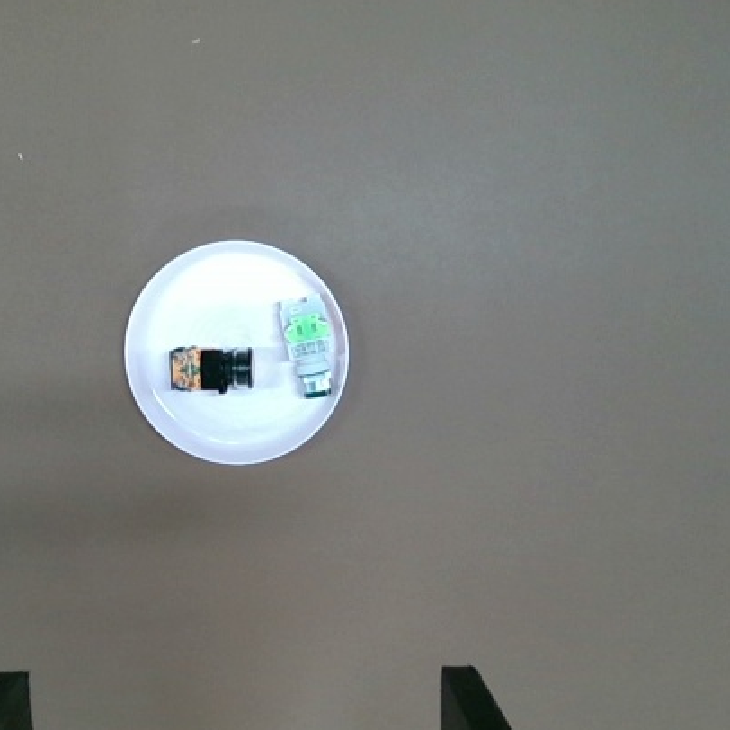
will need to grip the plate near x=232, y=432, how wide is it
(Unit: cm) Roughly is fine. 18 centimeters
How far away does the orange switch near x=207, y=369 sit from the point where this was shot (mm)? 562 millimeters
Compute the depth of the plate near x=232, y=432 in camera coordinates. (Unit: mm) 600 millimeters
